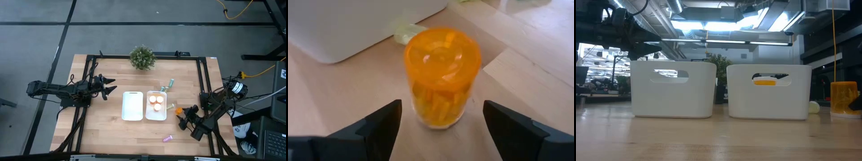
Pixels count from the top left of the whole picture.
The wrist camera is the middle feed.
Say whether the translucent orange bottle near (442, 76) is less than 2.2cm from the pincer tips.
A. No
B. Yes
A.
